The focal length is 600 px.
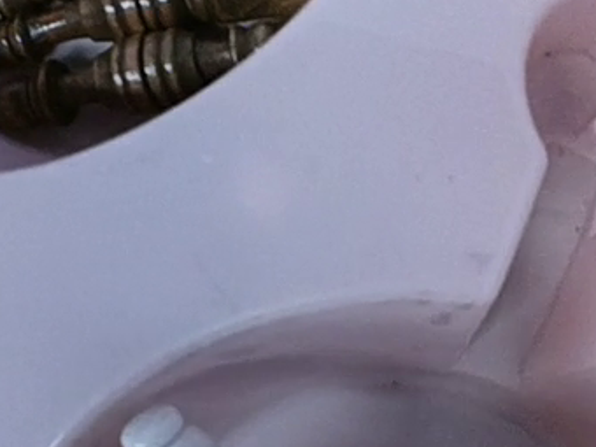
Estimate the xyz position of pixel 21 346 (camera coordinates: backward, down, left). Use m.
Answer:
(-0.072, 0.016, 0.037)

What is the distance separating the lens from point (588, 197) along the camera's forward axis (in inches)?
3.56

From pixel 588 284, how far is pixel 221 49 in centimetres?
7.8

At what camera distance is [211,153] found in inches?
2.88

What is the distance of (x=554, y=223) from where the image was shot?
9.2cm

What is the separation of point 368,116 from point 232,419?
5.9cm

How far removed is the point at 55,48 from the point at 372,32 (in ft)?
0.267

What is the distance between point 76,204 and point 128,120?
0.052 meters

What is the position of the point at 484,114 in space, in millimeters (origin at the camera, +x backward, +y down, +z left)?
(-71, -14, -23)

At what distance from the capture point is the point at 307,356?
83mm

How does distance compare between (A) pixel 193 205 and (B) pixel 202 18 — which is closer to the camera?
(A) pixel 193 205

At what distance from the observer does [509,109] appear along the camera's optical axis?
70 millimetres

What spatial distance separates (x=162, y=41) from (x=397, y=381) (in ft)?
0.259

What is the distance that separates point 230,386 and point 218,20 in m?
0.072

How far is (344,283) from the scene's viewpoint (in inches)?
2.74

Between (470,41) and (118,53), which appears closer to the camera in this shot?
(470,41)

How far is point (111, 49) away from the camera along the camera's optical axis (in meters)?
0.112

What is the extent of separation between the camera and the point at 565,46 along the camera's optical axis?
3.04 inches

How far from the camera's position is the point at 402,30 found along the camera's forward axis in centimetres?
7.3

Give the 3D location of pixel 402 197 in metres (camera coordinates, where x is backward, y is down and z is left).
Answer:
(-0.070, -0.003, -0.012)
